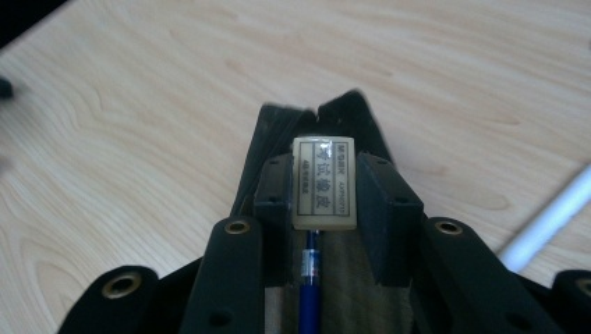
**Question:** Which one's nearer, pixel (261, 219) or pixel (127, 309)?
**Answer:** pixel (127, 309)

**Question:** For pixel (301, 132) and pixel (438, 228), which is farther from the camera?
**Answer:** pixel (301, 132)

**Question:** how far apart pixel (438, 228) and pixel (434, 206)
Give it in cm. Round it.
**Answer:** 14 cm

